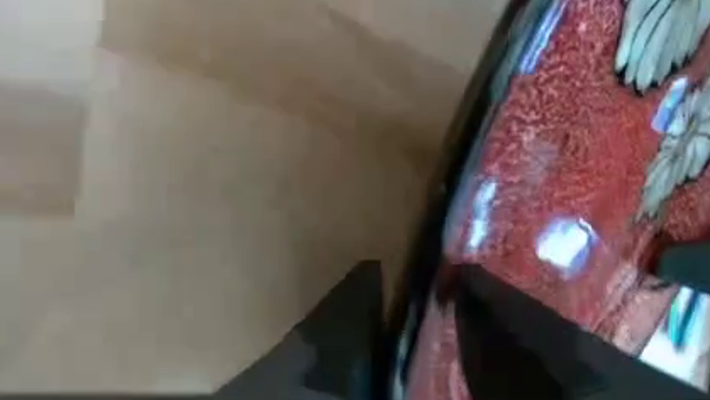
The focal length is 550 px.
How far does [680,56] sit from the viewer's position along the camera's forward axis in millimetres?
135

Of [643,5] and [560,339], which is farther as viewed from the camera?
[643,5]

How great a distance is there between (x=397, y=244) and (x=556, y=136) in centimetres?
4.2

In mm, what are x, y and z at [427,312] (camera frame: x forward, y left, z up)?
(90, -12, -19)

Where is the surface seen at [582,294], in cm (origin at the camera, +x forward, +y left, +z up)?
(15.2, -6.4, -2.7)

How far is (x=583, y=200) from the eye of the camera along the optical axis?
0.13 metres

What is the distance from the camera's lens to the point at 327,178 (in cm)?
10.8

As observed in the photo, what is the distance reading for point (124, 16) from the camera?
77mm

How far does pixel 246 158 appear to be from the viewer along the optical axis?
9.4 cm

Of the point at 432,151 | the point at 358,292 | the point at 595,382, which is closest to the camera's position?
the point at 595,382

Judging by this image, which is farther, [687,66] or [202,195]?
[687,66]

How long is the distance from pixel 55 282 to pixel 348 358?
0.135 feet

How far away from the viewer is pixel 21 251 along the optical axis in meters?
0.07

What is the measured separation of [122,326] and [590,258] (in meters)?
0.12

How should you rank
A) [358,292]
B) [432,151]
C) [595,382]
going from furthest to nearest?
1. [432,151]
2. [358,292]
3. [595,382]

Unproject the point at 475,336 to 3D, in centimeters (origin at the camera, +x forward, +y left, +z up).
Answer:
(8.4, -1.9, -2.1)

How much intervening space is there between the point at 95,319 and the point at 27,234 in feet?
0.05

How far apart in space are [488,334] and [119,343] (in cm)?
5.4

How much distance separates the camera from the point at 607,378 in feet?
0.20

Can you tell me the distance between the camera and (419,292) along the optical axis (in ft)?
0.28

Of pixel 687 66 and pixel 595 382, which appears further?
pixel 687 66

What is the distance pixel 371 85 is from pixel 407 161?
0.068 ft

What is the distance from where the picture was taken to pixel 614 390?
0.189 ft
